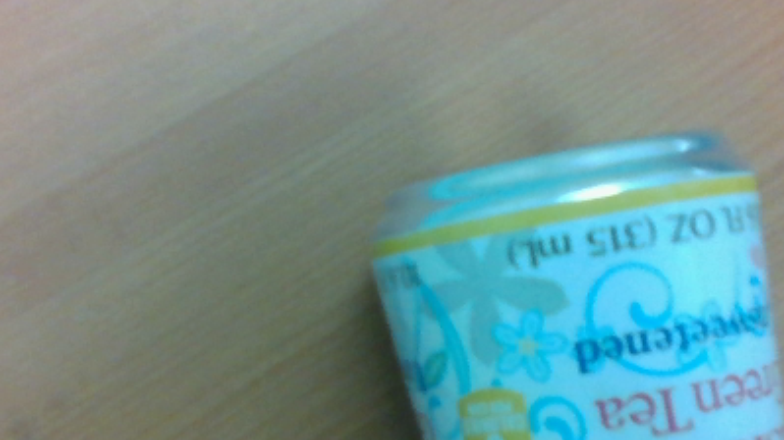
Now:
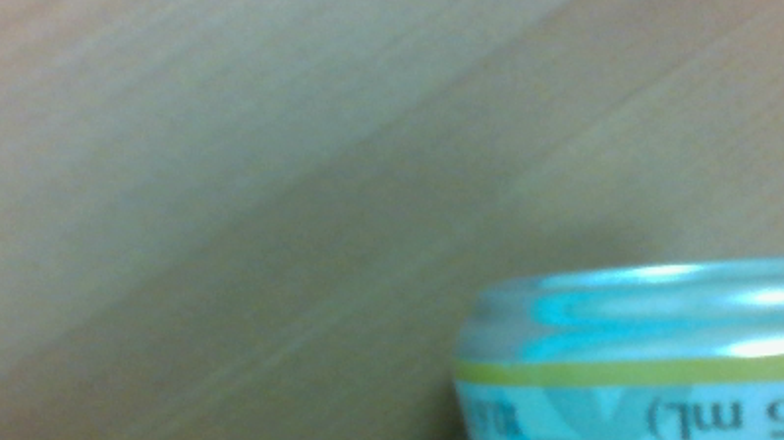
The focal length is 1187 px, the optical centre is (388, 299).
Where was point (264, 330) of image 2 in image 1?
[303, 139]
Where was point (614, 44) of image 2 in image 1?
out of view
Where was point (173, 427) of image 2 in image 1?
[231, 212]
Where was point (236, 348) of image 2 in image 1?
[282, 152]
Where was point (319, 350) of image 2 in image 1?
[346, 157]
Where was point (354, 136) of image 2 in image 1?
out of view
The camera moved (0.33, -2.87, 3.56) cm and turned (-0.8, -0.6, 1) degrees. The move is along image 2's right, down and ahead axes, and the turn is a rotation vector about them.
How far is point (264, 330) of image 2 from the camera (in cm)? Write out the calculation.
Same point in image 1: (303, 139)
Lens distortion: small
Corrected for the turn = (303, 139) rotated by (0.8, 0.6, -1) degrees = (312, 124)
Parallax in y = 124 - 330 = -206 px
Pixels from centre = 124 - 299 = -175 px
Depth = (focal length * move down - pixels from centre * move ahead) / parallax = (1187 * (-2.87) - (-175) * 3.56) / (-206) = (-3406.69 - (-623)) / (-206) = -2783.69 / (-206) = 13.5 cm
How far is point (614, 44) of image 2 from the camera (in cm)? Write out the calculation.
Same point in image 1: out of view, so can't triangulate
Estimated depth ≈ 14.0 cm
